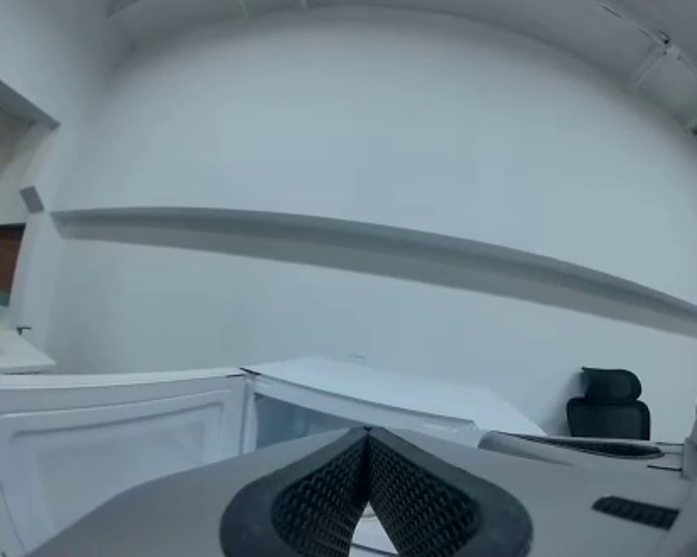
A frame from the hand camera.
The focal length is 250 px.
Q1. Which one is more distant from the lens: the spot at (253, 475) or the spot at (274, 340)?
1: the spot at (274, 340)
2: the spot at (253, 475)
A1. 1

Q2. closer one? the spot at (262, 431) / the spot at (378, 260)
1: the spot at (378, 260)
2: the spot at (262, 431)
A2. 2

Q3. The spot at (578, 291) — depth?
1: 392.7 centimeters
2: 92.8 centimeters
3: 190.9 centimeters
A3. 2

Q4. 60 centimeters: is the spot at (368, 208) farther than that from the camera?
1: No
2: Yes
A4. 2

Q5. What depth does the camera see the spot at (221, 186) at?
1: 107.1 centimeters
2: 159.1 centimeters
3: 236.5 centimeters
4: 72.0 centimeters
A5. 1

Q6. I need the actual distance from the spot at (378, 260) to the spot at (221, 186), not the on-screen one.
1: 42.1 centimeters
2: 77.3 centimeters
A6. 2

